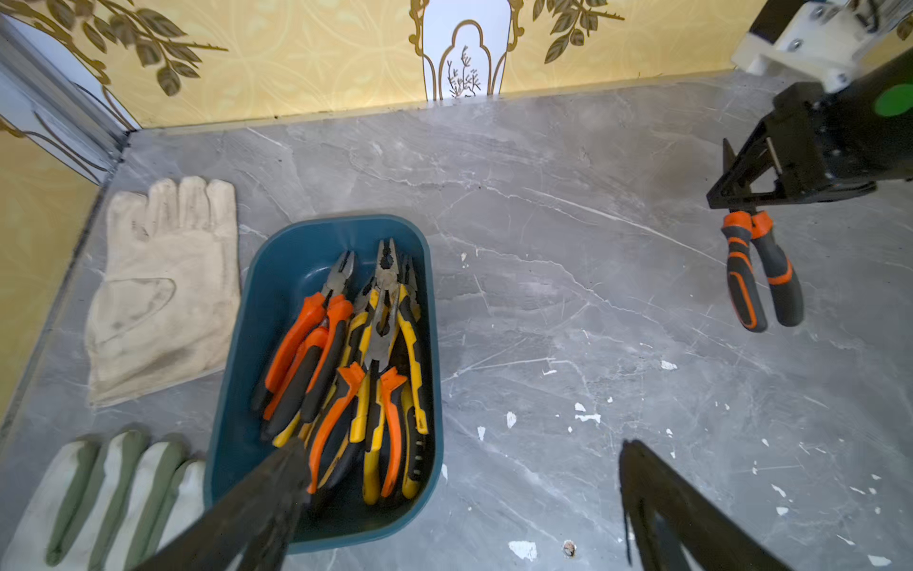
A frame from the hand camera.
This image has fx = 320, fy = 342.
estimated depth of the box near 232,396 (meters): 0.245
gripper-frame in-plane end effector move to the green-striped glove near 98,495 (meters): left by 0.295, down by 0.179
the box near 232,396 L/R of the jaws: left
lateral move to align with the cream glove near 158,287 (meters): left by 0.320
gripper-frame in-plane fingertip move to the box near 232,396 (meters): left by 0.175, down by 0.100
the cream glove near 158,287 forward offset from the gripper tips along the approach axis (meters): 0.235
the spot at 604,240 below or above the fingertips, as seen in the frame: above
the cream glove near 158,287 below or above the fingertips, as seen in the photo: above
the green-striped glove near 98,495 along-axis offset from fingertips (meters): 0.095
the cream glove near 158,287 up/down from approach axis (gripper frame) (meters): down by 0.075
